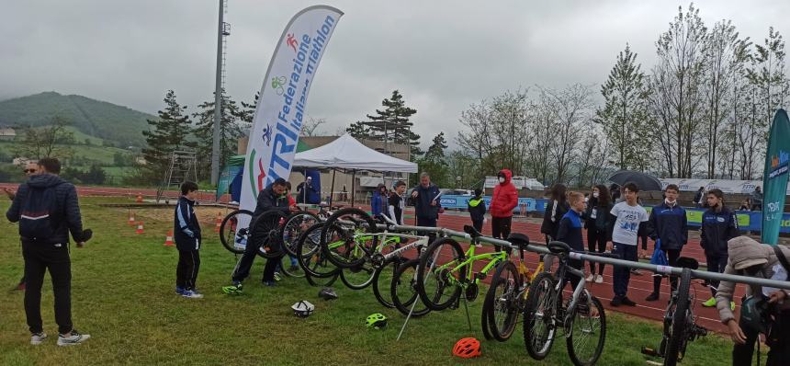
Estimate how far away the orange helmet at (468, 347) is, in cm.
435.2
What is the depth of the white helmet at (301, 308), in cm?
557.2
